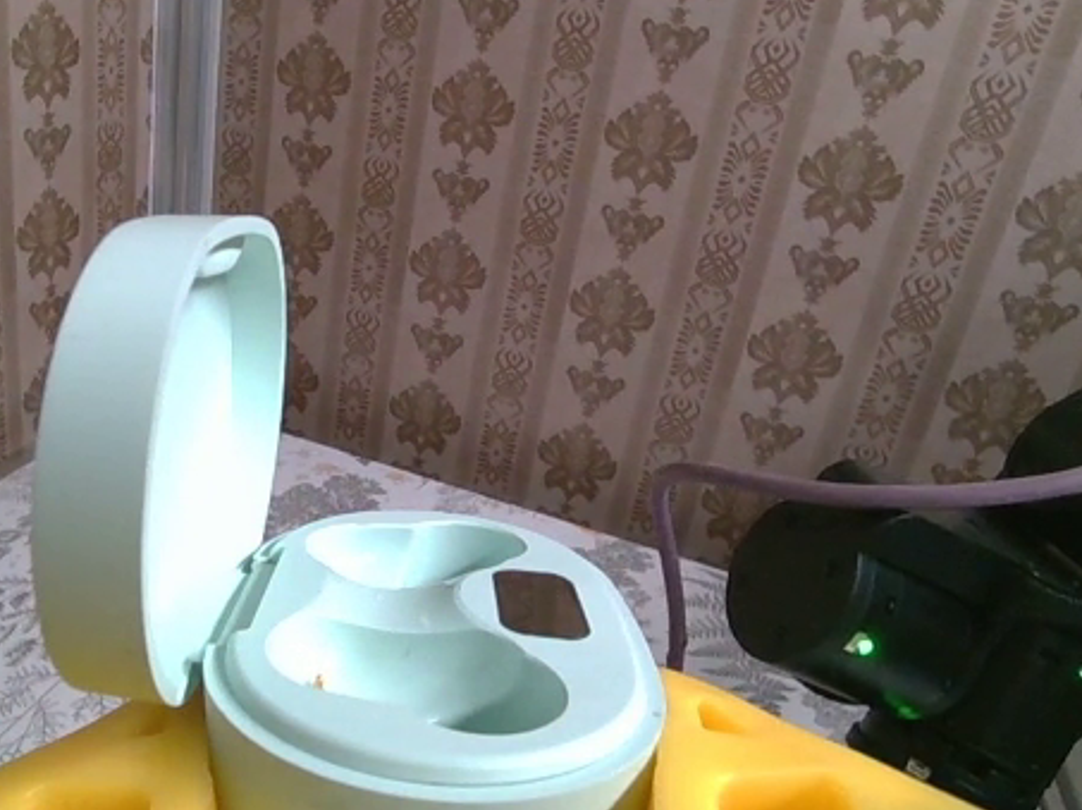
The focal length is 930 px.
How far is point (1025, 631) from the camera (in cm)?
29.6
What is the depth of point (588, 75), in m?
0.690
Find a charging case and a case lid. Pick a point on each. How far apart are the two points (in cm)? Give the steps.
Charging case: at (433, 694), depth ~ 8.2 cm
Case lid: at (113, 543), depth ~ 6.0 cm
Offset across the image ~ 2.7 cm
Depth offset = 8.2 - 6.0 = 2.2 cm
Total distance = sqrt(offset across the image**2 + depth offset**2) = sqrt(2.7**2 + 2.2**2) = 3.5 cm
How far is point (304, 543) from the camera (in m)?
0.101
